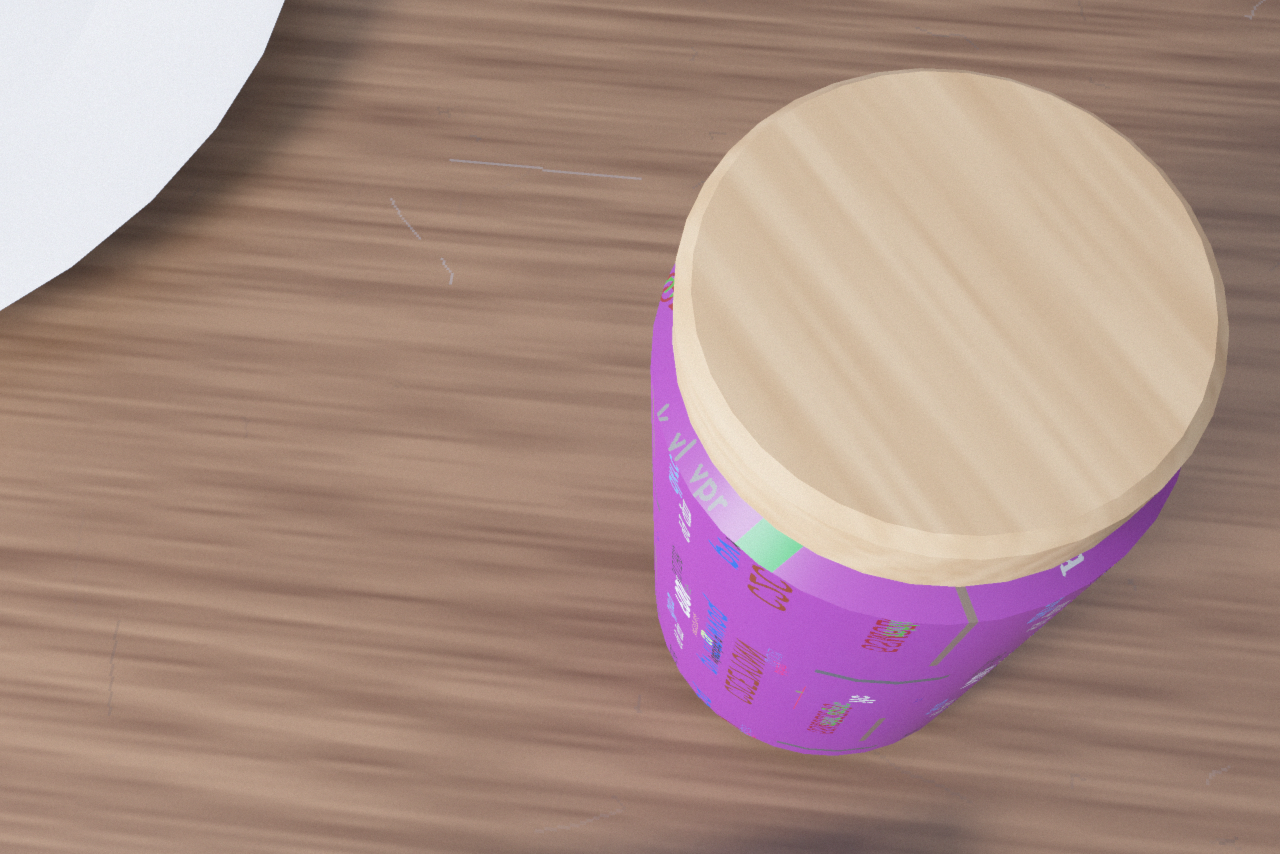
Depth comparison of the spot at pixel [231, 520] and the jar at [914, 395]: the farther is the spot at pixel [231, 520].
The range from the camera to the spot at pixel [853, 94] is 0.157 m.
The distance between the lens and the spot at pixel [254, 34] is 0.308 m.
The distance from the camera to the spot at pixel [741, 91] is 0.322 m.
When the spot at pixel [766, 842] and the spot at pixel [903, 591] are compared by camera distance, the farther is the spot at pixel [766, 842].
